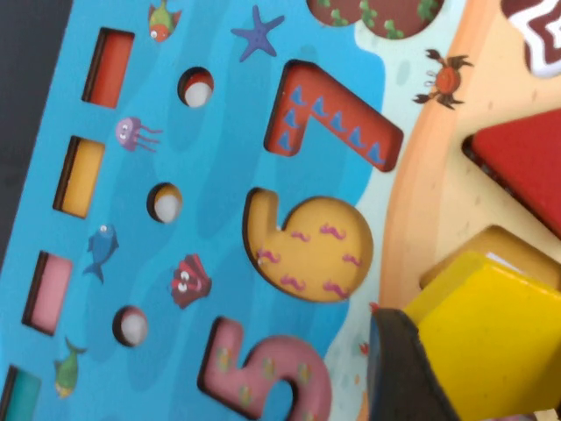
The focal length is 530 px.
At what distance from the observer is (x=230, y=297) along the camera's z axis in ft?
0.550

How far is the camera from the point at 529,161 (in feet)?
0.420

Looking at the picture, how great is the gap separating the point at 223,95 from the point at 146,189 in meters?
0.042

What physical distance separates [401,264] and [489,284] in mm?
37

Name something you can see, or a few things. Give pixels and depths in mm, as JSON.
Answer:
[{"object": "red triangle", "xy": [526, 167], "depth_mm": 128}]

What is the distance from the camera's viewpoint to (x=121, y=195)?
0.189 metres

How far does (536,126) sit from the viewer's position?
0.129m

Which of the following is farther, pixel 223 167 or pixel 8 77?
pixel 8 77

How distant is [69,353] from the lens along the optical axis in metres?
0.189

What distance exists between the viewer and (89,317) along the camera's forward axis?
0.615 feet

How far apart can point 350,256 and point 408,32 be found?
0.217ft

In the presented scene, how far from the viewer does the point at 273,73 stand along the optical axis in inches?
6.65

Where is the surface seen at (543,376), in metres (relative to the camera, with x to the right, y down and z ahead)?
(0.053, 0.033, 0.110)

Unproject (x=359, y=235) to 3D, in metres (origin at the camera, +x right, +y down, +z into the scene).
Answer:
(0.022, 0.006, 0.154)

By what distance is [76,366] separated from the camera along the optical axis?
18.7cm

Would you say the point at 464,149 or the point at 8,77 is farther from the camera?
the point at 8,77

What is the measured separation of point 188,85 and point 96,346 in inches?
3.77
